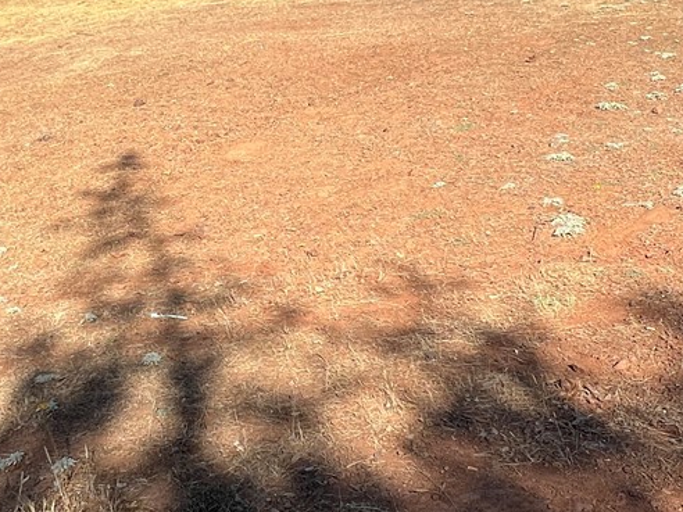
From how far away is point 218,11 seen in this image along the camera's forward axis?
43.1 ft

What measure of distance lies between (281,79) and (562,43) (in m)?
2.82

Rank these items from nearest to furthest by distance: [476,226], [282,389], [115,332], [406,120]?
[282,389]
[115,332]
[476,226]
[406,120]

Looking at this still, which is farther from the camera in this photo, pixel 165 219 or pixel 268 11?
pixel 268 11

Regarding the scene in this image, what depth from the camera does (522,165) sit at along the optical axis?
505 centimetres

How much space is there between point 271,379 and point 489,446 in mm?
814

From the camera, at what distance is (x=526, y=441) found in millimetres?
2499

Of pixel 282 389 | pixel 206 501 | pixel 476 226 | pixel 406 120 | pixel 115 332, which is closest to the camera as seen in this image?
pixel 206 501

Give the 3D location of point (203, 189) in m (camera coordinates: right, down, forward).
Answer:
(-0.87, -0.42, 5.16)

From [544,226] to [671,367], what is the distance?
1.36 metres

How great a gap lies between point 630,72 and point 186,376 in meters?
5.35

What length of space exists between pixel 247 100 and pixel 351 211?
10.1 ft

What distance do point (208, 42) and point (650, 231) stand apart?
7.51 meters

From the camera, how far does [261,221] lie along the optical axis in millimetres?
4522

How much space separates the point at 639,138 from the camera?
212 inches

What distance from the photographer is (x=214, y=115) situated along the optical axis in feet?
22.5

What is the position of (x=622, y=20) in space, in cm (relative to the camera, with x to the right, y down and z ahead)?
(299, -254, 909)

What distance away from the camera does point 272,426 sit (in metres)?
2.67

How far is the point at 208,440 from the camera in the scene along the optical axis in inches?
103

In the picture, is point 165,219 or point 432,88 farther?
point 432,88

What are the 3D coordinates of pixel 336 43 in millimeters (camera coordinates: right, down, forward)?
(-63, -2410, 9348)

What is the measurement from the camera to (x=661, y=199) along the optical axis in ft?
14.4

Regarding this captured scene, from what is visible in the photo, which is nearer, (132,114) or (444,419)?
(444,419)
